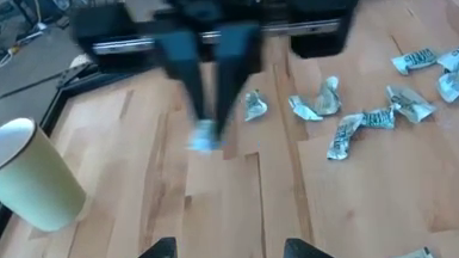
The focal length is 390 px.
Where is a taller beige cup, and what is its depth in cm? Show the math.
Location: (14, 165)
Endpoints: (7, 205), (53, 146)
Apparent size = sqrt((53 - 7)^2 + (205 - 146)^2) = 75 px
True size: about 8.5 cm
Distance from the camera = focal length * true size / apparent size = 390 * 8.5 / 75 = 44.2 cm
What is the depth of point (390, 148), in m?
0.372
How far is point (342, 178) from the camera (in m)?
0.370
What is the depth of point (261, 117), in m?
0.478
